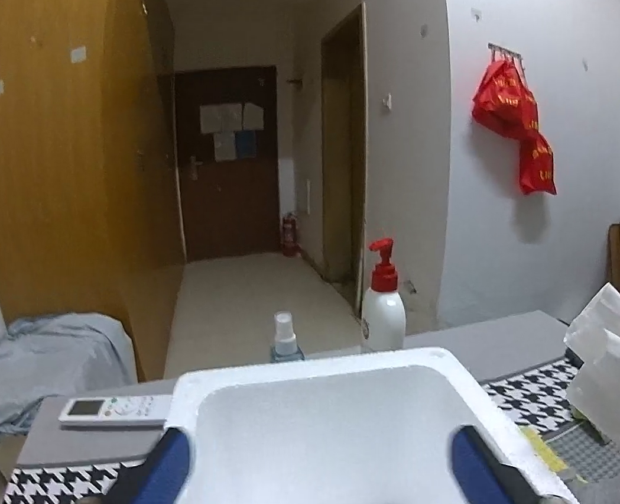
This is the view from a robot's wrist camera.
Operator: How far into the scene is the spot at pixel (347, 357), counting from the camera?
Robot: The distance from the camera to the spot at pixel (347, 357) is 0.22 m.
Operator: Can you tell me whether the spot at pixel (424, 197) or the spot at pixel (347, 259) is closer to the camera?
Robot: Of the spot at pixel (424, 197) and the spot at pixel (347, 259), the lower depth value goes to the spot at pixel (424, 197).
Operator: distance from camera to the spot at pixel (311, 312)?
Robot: In camera coordinates, the spot at pixel (311, 312) has a depth of 2.47 m.
